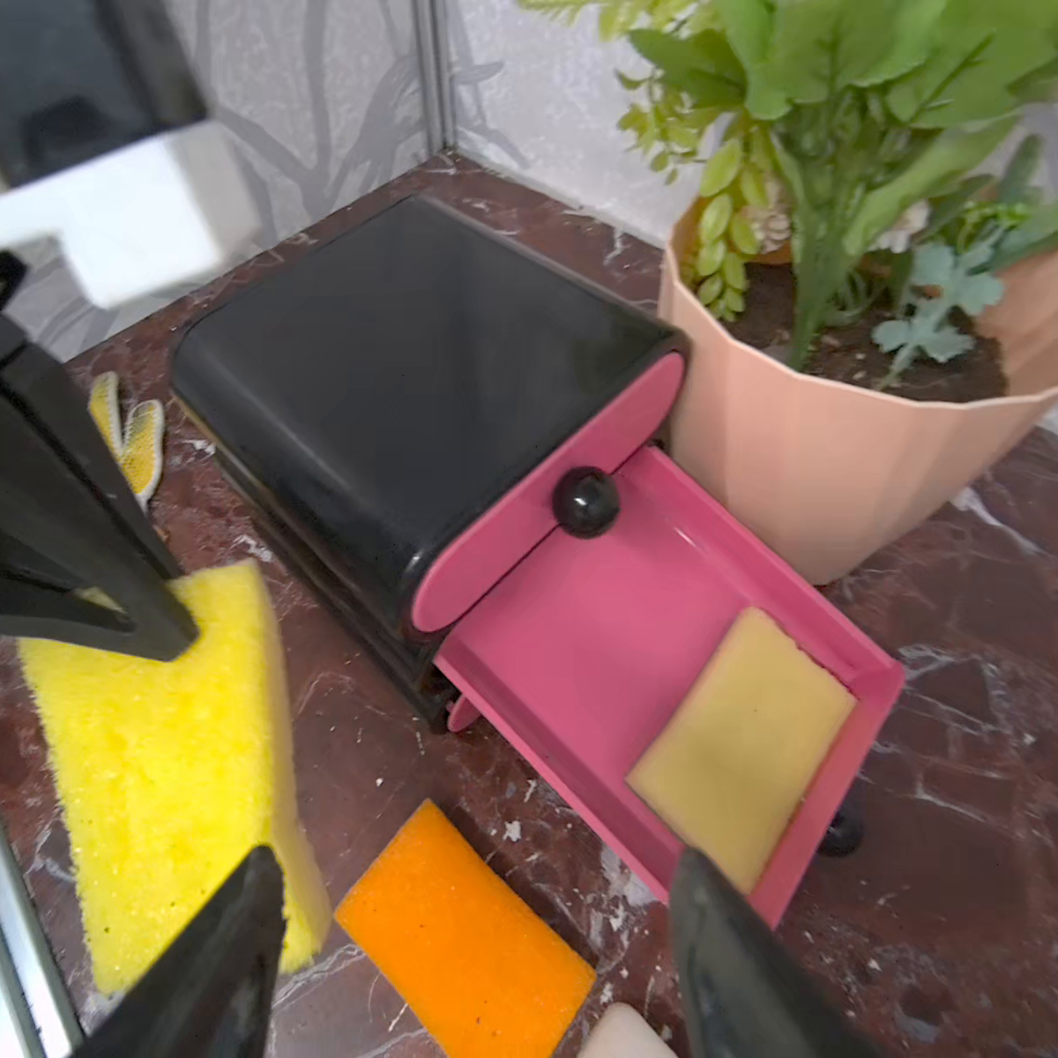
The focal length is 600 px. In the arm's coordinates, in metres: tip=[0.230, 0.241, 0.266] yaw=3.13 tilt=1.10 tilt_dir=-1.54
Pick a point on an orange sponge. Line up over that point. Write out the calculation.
Orange sponge: at (473, 960)
Spot straight below the gripper: (515, 958)
Gap right in the image ≈ -0.020 m
Gap up in the image ≈ 0.000 m
Image right, in the arm's axes = (cos(yaw), sin(yaw)) = (cos(3.13), sin(3.13)) = (-1.000, 0.012)
Image up, in the arm's axes = (-sin(yaw), cos(yaw)) = (-0.012, -1.000)
Move = gap right × image right + gap up × image up = -0.020 × (-1.000, 0.012) + 0.000 × (-0.012, -1.000) = (0.020, 0.000) m
Goal = tip + move = (0.230, 0.241) + (0.020, 0.000) = (0.250, 0.241) m
Distance to move = √(0.020² + 0.000²) = 0.02000 m
Lined up to begin with (within 0.02 m)? 0.02000 ≥ 0.02, so no
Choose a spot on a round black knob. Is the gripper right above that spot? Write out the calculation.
Round black knob: at (585, 494)
Spot straight below the gripper: (515, 958)
Gap right in the image ≈ 0.040 m
Gap up in the image ≈ 0.148 m
Image right, in the arm's axes = (cos(yaw), sin(yaw)) = (cos(3.13), sin(3.13)) = (-1.000, 0.012)
Image up, in the arm's axes = (-sin(yaw), cos(yaw)) = (-0.012, -1.000)
Move = gap right × image right + gap up × image up = 0.040 × (-1.000, 0.012) + 0.148 × (-0.012, -1.000) = (-0.042, -0.148) m
Goal = tip + move = (0.230, 0.241) + (-0.042, -0.148) = (0.188, 0.093) m
Distance to move = √((-0.042)² + (-0.148)²) = 0.154 m
Lined up (within 0.02 m)? 0.154 ≥ 0.02, so no
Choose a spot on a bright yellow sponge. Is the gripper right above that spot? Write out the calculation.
Bright yellow sponge: at (167, 736)
Spot straight below the gripper: (515, 958)
Gap right in the image ≈ -0.091 m
Gap up in the image ≈ 0.041 m
Image right, in the arm's axes = (cos(yaw), sin(yaw)) = (cos(3.13), sin(3.13)) = (-1.000, 0.012)
Image up, in the arm's axes = (-sin(yaw), cos(yaw)) = (-0.012, -1.000)
Move = gap right × image right + gap up × image up = -0.091 × (-1.000, 0.012) + 0.041 × (-0.012, -1.000) = (0.091, -0.042) m
Goal = tip + move = (0.230, 0.241) + (0.091, -0.042) = (0.321, 0.199) m
Distance to move = √(0.091² + (-0.042)²) = 0.100 m
Lined up (within 0.02 m)? 0.100 ≥ 0.02, so no
